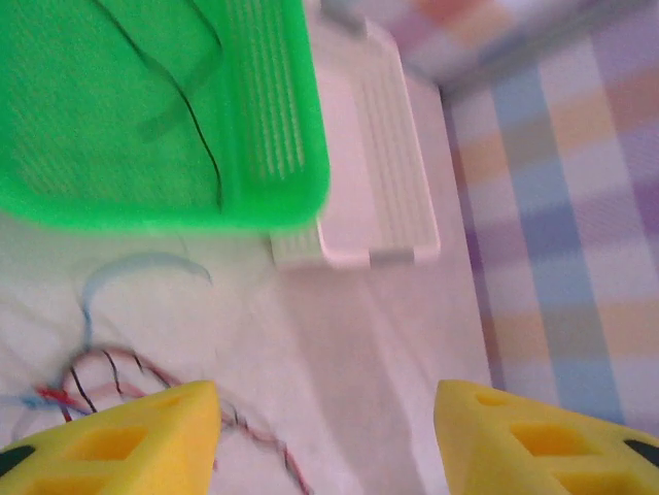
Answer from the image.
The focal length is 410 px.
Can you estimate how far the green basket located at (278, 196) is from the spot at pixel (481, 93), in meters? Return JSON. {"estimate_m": 0.632}
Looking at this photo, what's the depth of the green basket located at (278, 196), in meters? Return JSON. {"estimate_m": 0.370}
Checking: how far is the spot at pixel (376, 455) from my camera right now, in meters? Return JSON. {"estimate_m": 0.462}
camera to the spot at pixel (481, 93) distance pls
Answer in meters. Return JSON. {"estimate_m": 0.814}
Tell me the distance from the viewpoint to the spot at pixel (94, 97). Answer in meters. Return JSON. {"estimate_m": 0.324}
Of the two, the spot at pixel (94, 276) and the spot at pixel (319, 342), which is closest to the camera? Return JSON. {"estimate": "spot at pixel (94, 276)"}
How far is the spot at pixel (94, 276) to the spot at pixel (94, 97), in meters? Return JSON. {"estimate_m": 0.146}
